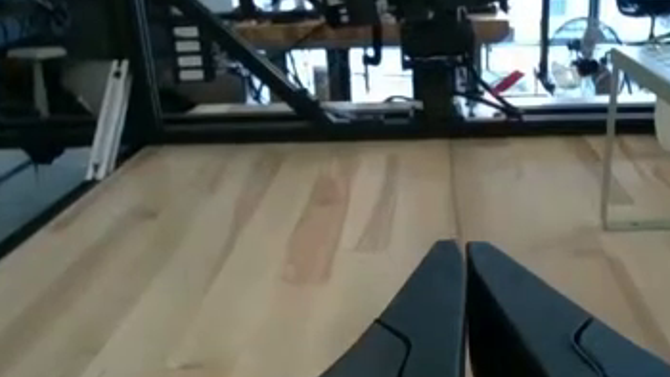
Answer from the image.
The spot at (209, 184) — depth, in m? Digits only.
0.675
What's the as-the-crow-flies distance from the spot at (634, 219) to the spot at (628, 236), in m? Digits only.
0.033
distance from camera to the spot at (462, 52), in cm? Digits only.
59.9
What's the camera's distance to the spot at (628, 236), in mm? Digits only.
486
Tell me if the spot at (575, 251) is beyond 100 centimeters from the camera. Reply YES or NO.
NO
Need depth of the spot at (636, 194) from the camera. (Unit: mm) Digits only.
561
